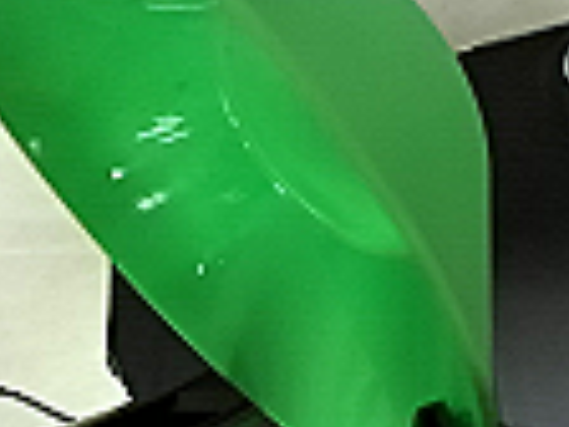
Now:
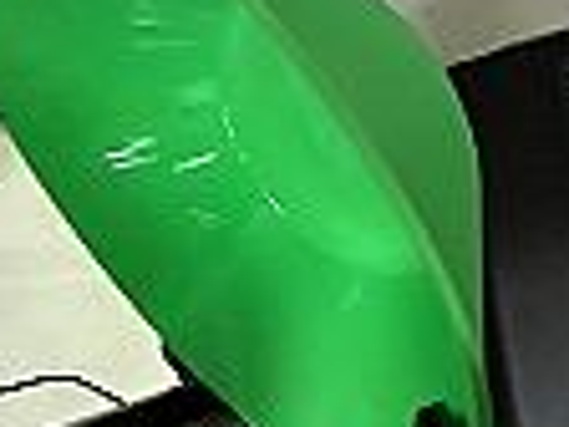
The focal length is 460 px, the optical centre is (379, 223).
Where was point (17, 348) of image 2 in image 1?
out of view
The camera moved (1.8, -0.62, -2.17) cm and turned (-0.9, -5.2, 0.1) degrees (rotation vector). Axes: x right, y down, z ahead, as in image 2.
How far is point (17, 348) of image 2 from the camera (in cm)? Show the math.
Match in image 1: out of view, so can't triangulate
Depth by eye ≈ 110.4 cm
